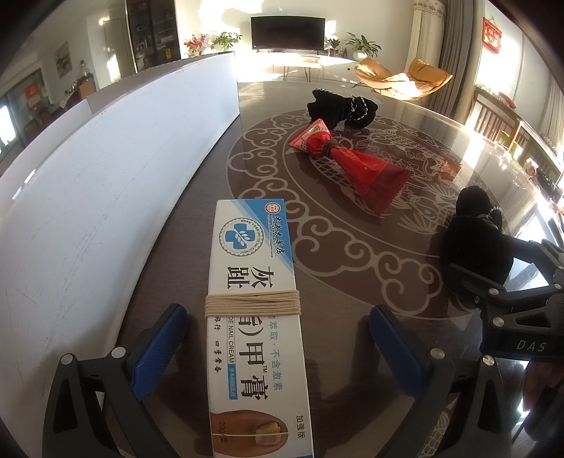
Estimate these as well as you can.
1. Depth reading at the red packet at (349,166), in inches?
It's 6.1 inches away.
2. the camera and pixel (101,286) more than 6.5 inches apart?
No.
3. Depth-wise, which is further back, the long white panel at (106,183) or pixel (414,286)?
Pixel (414,286) is further away.
